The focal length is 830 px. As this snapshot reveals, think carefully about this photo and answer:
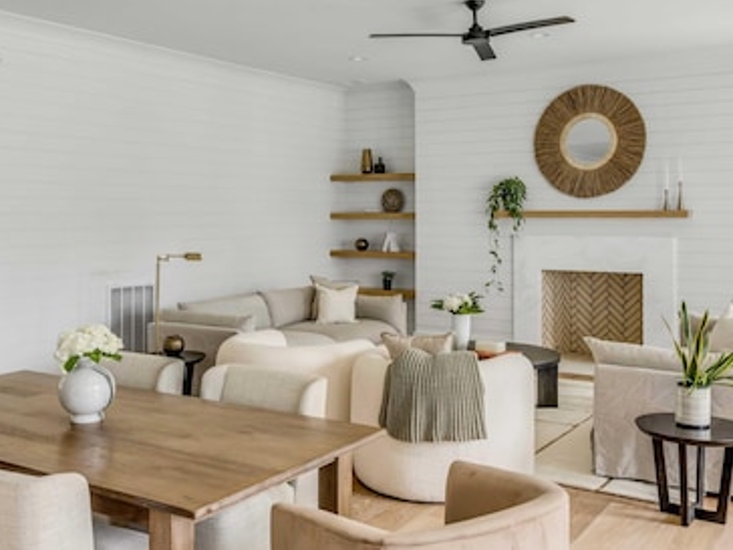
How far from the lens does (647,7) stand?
5380mm

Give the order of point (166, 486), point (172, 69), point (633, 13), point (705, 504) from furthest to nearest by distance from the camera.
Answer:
point (172, 69) > point (633, 13) > point (705, 504) > point (166, 486)

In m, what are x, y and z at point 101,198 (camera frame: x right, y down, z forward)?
(-2.05, -0.60, 6.39)

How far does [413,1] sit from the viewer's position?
17.0 feet

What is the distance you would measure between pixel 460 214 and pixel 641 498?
14.2ft

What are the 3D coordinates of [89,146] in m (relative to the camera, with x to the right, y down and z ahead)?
(-2.11, -0.99, 6.27)

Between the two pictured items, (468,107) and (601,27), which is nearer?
(601,27)

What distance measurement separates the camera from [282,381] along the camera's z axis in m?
3.11

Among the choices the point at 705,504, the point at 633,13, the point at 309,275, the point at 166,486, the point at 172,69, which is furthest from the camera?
the point at 309,275

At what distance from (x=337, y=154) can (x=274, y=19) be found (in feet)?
10.9

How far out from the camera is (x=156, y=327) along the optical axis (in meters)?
5.89

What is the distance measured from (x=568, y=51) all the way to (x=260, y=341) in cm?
407

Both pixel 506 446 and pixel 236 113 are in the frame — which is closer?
pixel 506 446

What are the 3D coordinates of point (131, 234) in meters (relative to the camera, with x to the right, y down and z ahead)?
(-1.89, -0.33, 6.66)

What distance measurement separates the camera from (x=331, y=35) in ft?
20.4

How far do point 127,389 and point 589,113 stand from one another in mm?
5288

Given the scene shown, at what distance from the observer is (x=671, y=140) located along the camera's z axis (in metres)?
7.03

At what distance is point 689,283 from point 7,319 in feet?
17.7

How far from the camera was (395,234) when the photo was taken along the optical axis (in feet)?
28.6

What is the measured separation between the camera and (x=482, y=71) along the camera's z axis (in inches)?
301

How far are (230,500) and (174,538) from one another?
0.17 m

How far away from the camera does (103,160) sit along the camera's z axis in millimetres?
6377

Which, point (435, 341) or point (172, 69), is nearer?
point (435, 341)
